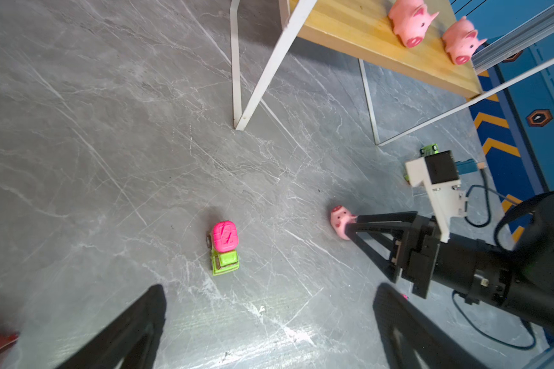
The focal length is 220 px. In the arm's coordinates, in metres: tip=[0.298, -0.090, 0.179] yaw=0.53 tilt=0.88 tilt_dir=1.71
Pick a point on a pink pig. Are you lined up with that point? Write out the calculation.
Pink pig: pixel (408, 15)
Going straight down, the gripper lands at: (206, 270)
Gap right in the picture: about 0.140 m
Gap up in the picture: about 0.216 m
Picture right, in the arm's axes = (cos(yaw), sin(yaw)) = (cos(0.53), sin(0.53)) = (0.863, 0.506)
Picture up, in the arm's axes = (-sin(yaw), cos(yaw)) = (-0.506, 0.863)
Move = gap right * picture right + gap up * picture up = 0.140 * (0.863, 0.506) + 0.216 * (-0.506, 0.863) = (0.012, 0.257) m
Goal = tip + move = (0.298, -0.090) + (0.012, 0.257) = (0.310, 0.167) m
Length of the move = sqrt(0.012^2 + 0.257^2) = 0.257 m
Lined up (within 0.02 m)? 0.257 >= 0.02, so no
